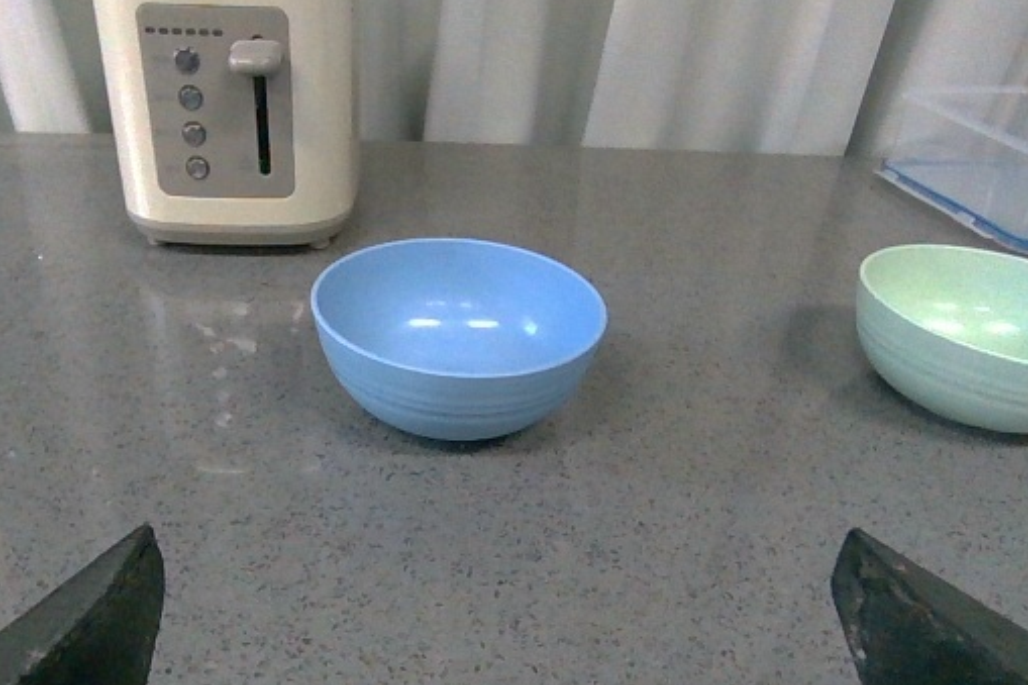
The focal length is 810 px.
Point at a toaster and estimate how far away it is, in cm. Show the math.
Pixel: (225, 17)
Edge pixels: (107, 84), (355, 81)
Size in the image = sqrt((355 - 107)**2 + (84 - 81)**2) = 248 px
True size ~ 14.7 cm
Depth = focal length * true size / size in the image = 810 * 14.7 / 248 = 48.0 cm
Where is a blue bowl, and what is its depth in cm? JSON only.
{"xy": [453, 336], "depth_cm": 43.6}
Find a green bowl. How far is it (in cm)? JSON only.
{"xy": [962, 294], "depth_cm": 45.4}
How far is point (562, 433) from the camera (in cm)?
38.3
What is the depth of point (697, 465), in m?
0.363
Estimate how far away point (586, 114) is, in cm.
77.6
